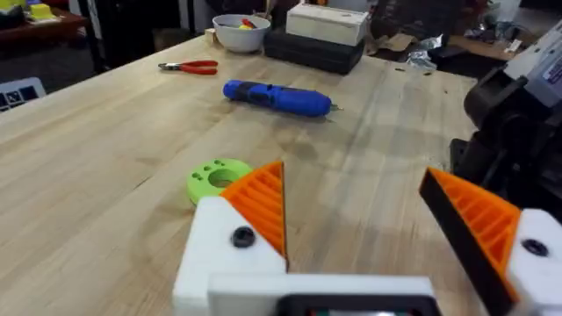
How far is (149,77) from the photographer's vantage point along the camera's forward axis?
0.672 metres

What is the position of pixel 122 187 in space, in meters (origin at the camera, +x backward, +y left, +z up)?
(-0.401, 0.195, -0.033)

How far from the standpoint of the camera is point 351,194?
42.7cm

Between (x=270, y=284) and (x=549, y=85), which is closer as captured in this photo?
(x=270, y=284)

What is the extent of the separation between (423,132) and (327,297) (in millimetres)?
551

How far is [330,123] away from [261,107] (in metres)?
0.135

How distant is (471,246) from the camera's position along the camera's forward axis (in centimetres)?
15.4

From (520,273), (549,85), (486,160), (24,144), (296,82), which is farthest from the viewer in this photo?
(296,82)

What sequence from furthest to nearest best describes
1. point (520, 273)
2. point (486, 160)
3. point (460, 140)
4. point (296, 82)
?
1. point (296, 82)
2. point (460, 140)
3. point (486, 160)
4. point (520, 273)

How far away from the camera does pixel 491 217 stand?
16.2 cm

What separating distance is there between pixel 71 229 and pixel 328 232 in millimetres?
281

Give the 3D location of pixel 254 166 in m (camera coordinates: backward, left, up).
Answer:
(-0.456, 0.034, -0.007)

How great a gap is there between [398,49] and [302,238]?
1.165 metres

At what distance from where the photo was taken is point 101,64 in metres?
2.130

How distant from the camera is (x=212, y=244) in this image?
126 mm

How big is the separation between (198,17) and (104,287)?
2488 mm

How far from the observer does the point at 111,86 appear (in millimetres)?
622

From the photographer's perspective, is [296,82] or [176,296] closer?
[176,296]

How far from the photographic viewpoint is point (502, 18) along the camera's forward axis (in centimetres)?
149.5

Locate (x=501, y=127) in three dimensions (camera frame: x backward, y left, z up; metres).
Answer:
(-0.365, -0.255, 0.038)

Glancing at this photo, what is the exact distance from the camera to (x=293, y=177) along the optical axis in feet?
1.457

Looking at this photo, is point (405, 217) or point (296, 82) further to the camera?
point (296, 82)

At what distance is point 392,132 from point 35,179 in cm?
54.1
